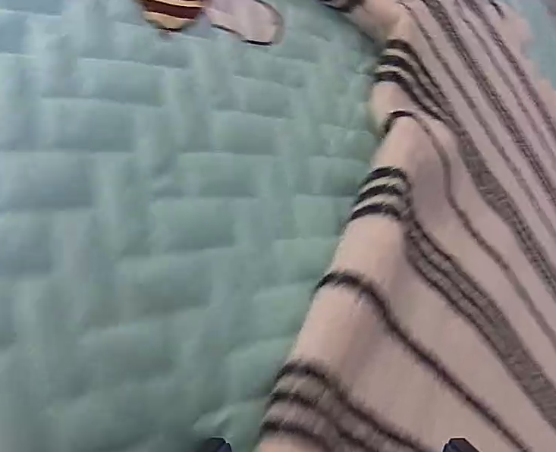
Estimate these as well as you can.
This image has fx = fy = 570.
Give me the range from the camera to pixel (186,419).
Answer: approximately 0.144 m
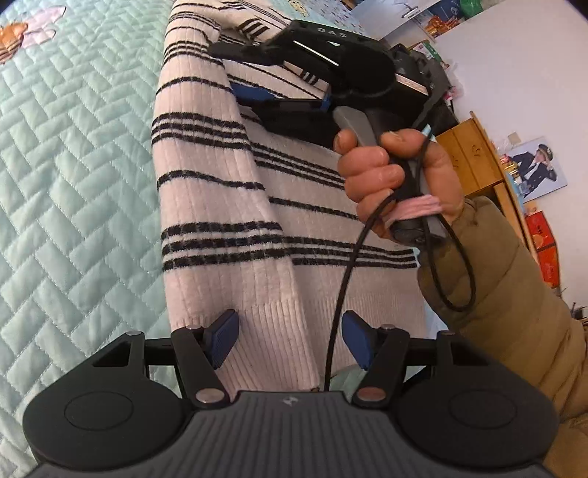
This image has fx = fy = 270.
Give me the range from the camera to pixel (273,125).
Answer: approximately 0.230 m
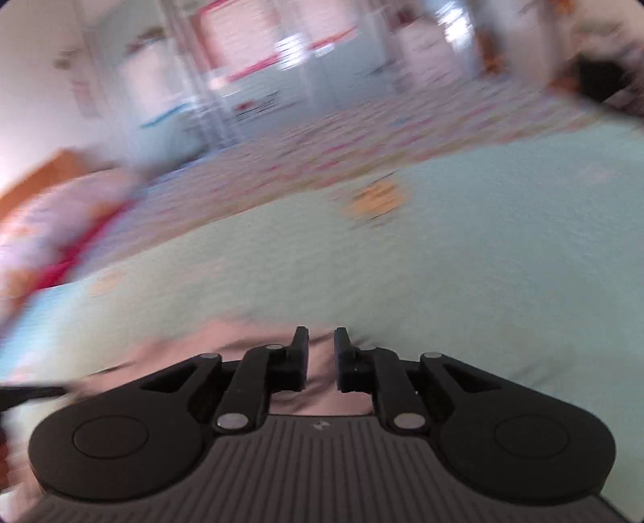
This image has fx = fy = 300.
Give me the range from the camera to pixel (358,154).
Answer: approximately 0.527 m
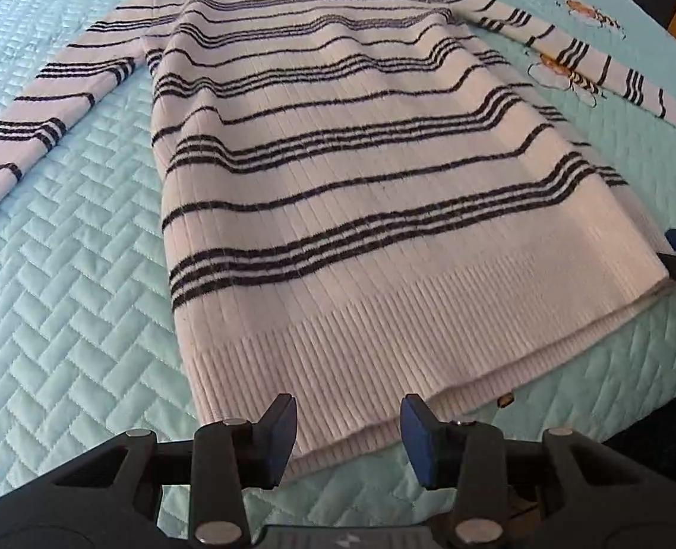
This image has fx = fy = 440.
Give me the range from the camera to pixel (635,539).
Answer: approximately 0.047 m
